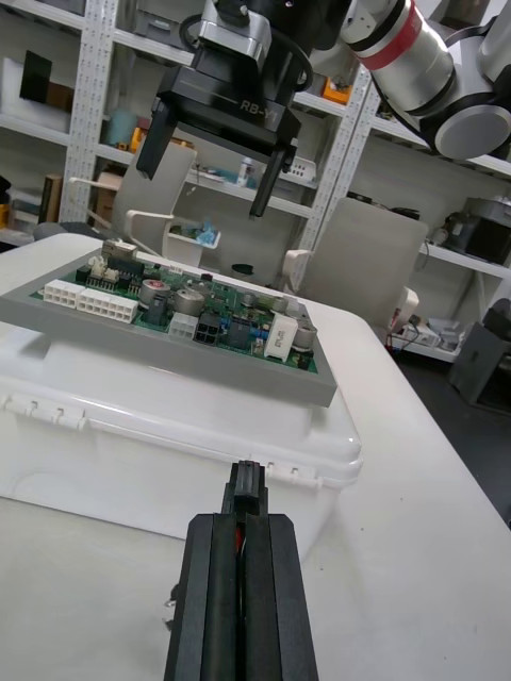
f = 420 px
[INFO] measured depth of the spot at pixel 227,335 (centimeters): 26
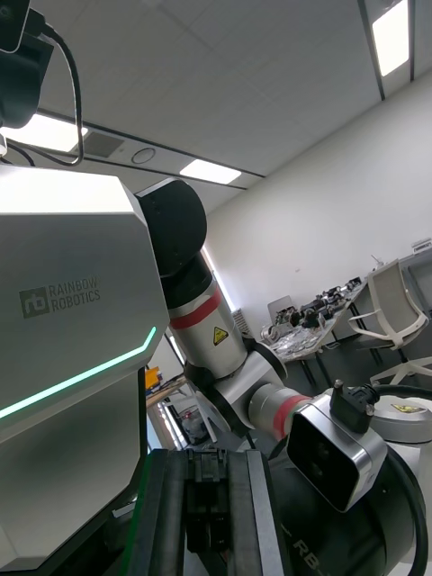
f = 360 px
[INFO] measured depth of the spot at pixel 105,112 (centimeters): 287
